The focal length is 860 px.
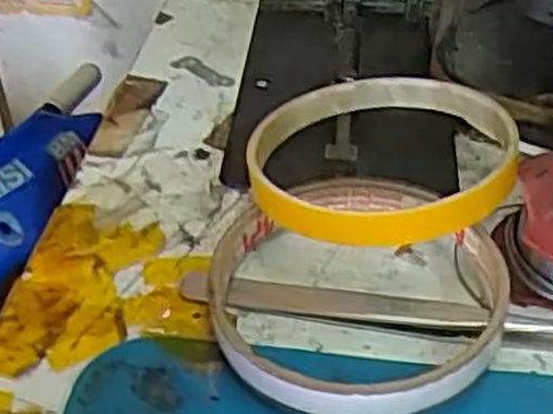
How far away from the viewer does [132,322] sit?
0.806ft

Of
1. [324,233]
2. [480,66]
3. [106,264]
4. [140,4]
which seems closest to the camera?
[324,233]

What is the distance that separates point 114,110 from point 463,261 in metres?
0.140

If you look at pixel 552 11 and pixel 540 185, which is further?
pixel 552 11

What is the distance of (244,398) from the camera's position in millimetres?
225

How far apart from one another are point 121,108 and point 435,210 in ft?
0.455

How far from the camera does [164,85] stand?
0.332 metres

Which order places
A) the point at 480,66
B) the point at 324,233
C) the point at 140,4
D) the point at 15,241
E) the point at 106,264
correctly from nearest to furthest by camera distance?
the point at 324,233 < the point at 106,264 < the point at 480,66 < the point at 15,241 < the point at 140,4

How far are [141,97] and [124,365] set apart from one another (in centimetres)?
12.5

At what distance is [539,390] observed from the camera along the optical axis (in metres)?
0.226

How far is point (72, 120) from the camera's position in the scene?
97.1cm

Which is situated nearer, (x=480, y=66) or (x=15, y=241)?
(x=480, y=66)

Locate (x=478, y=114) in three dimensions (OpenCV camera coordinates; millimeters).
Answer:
(66, -31, 278)

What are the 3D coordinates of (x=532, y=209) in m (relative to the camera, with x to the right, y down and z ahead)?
(0.073, 0.001, 0.241)

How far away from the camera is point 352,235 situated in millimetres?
233

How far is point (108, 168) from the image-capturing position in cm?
29.5

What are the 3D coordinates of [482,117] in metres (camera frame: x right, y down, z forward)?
(0.068, -0.029, 0.277)

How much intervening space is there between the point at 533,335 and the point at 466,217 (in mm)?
40

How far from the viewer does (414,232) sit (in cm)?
23.1

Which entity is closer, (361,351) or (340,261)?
(361,351)

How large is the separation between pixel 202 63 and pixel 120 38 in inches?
52.26

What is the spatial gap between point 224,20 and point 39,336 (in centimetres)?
18.0

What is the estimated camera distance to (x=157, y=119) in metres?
0.314
